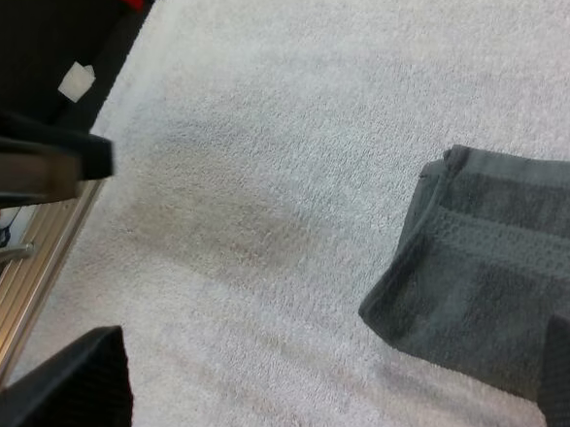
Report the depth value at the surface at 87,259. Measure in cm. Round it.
63 cm
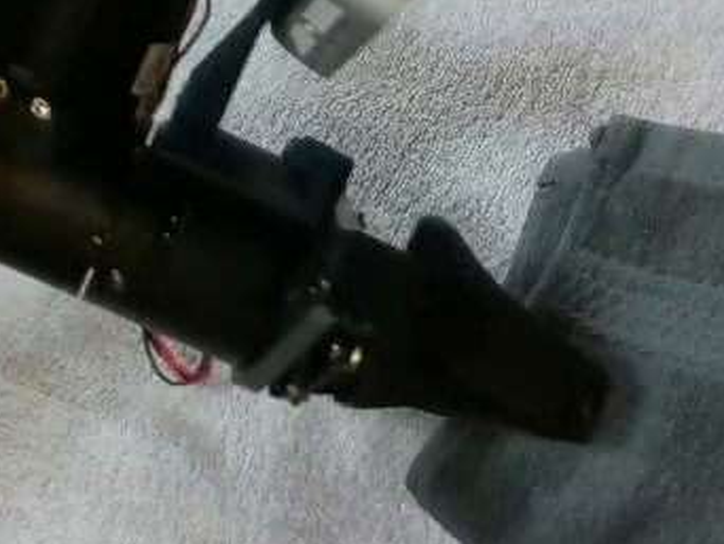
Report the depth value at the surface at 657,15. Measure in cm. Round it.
47 cm
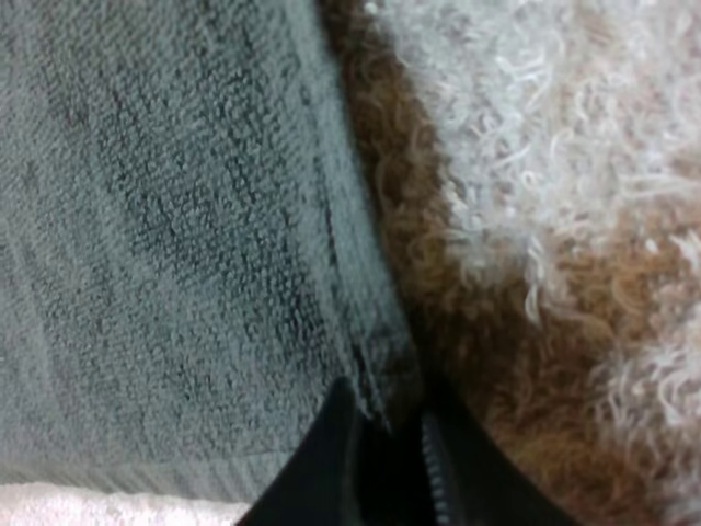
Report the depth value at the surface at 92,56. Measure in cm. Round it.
15 cm
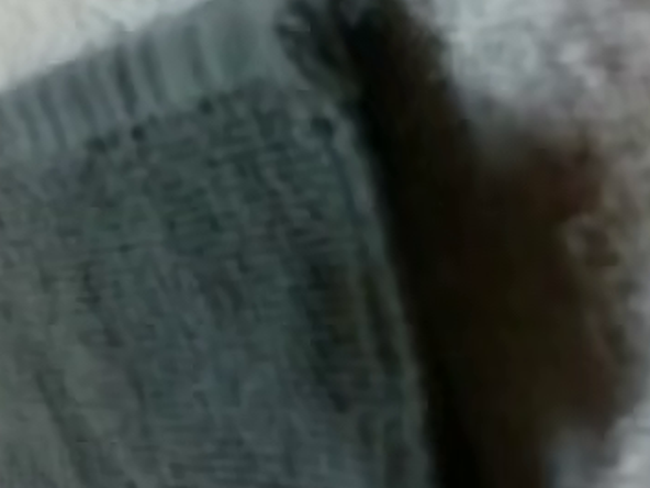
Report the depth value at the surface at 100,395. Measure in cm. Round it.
17 cm
